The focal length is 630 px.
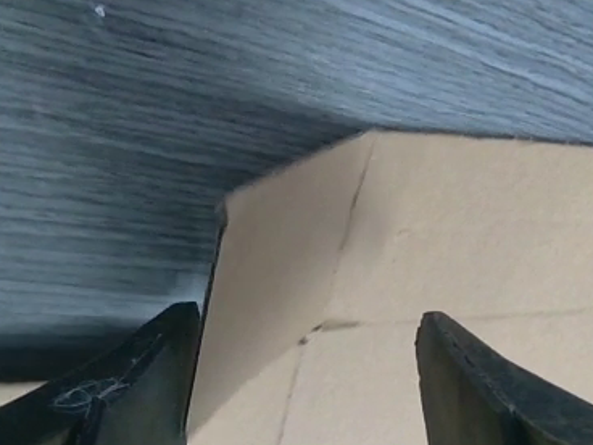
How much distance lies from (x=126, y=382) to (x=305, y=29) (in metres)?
0.08

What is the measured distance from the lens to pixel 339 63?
0.14 metres

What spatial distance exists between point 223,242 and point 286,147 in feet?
0.09

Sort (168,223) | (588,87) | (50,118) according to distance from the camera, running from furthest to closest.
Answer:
(588,87) > (168,223) > (50,118)

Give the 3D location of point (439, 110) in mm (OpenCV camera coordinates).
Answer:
(36, -28, 158)

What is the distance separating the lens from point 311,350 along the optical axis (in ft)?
0.60

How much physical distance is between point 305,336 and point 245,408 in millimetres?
29

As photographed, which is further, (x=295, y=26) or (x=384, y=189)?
(x=384, y=189)

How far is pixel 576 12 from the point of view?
15.7 cm

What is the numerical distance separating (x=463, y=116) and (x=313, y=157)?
41 mm

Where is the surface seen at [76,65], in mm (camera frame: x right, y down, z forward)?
(-43, -30, 124)

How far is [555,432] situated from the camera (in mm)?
72

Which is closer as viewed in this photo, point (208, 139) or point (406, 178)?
point (208, 139)

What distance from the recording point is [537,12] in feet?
0.50

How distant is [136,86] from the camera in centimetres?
13.0

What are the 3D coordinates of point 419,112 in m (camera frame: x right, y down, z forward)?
(0.030, -0.027, 0.156)

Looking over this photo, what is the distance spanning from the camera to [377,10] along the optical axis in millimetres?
139

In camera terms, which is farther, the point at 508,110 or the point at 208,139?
the point at 508,110

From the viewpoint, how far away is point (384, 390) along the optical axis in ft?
0.66

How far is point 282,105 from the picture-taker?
0.467ft

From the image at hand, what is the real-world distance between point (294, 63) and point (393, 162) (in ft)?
0.13

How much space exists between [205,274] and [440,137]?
69 millimetres

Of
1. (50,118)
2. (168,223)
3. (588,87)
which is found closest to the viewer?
(50,118)
